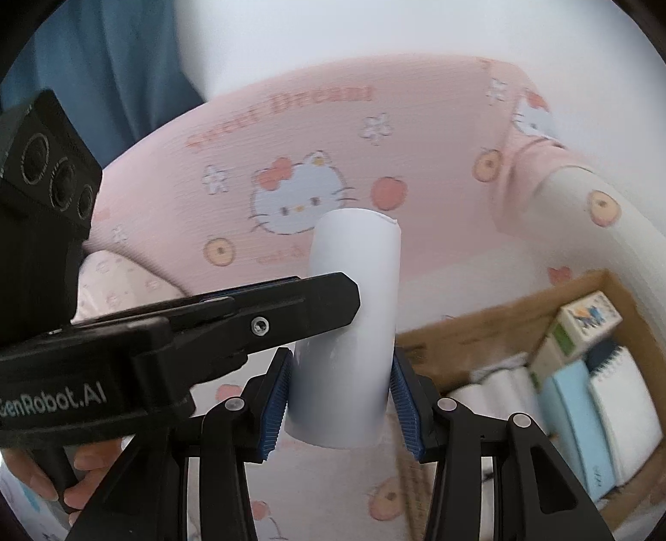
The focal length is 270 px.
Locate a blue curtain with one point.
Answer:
(122, 59)

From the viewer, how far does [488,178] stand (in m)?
0.432

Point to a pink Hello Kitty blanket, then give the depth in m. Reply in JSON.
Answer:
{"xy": [336, 158], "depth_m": 0.455}

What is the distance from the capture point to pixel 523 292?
42.9 cm

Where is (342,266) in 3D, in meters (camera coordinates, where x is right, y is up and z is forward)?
(0.004, 0.002, 0.111)

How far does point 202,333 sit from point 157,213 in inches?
20.09

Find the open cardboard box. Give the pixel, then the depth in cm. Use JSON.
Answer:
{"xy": [444, 338], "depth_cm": 22.0}

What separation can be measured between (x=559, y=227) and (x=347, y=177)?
0.394 meters

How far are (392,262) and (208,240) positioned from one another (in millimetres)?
452

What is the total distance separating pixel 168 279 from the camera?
0.519m

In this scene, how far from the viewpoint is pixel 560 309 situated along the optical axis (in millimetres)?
203

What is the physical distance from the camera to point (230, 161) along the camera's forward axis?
41.1cm

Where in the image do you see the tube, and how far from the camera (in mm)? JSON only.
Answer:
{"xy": [357, 323], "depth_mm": 105}

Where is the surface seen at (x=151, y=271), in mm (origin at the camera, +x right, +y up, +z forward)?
(-419, 2, 509)

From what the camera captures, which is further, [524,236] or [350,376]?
[524,236]

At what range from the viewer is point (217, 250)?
1.595ft

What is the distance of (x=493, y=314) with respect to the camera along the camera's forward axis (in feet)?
0.688

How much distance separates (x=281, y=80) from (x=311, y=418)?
471mm

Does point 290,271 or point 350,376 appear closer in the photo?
point 350,376

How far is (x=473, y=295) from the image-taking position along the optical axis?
0.482 meters

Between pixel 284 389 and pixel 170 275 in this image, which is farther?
pixel 170 275
